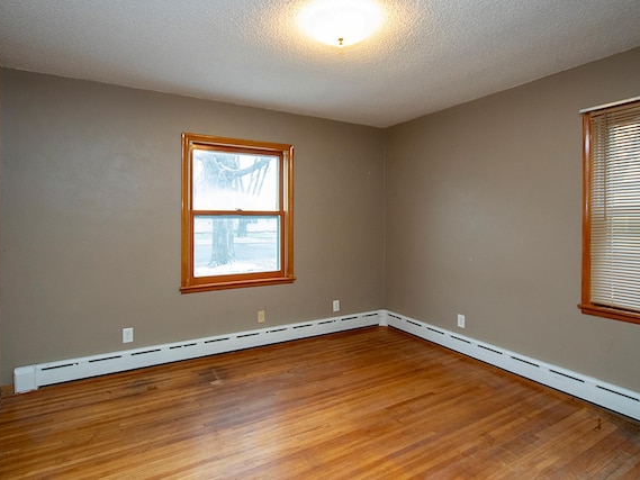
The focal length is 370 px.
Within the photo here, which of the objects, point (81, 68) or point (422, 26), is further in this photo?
point (81, 68)

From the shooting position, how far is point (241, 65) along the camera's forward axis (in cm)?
275

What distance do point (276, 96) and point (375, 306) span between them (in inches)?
108

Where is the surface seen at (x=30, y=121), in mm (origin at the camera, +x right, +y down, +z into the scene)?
(-2255, -921, 2837)

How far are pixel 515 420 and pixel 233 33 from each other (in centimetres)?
312

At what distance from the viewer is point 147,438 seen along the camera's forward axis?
7.39ft

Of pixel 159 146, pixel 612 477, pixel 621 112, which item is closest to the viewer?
pixel 612 477

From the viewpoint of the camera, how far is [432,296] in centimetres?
406

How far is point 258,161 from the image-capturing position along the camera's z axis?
391 cm

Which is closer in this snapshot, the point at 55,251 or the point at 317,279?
the point at 55,251

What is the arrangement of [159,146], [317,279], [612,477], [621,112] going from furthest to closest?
[317,279]
[159,146]
[621,112]
[612,477]

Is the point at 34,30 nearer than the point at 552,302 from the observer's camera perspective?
Yes

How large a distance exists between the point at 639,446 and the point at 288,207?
129 inches

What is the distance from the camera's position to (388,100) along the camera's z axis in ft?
11.7

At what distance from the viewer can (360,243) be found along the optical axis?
14.9 feet

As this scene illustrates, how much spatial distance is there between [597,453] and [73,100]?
4416 millimetres

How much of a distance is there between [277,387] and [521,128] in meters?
2.99

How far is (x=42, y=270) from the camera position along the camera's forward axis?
291 cm

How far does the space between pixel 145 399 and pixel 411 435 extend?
1.93m

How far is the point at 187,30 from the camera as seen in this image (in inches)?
88.0

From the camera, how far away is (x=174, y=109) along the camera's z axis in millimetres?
3386

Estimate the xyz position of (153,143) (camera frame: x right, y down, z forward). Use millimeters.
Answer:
(-1508, -876, 3306)

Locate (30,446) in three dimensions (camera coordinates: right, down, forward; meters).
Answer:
(-1.72, 1.23, 2.16)
